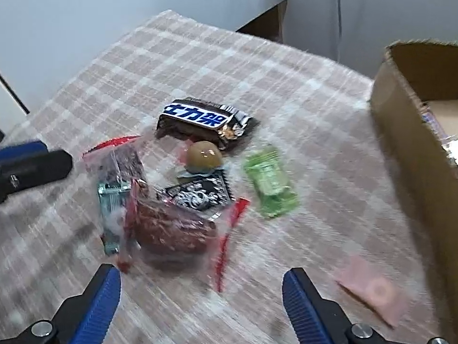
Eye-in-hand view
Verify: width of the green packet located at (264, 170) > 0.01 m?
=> Yes
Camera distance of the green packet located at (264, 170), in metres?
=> About 0.196 m
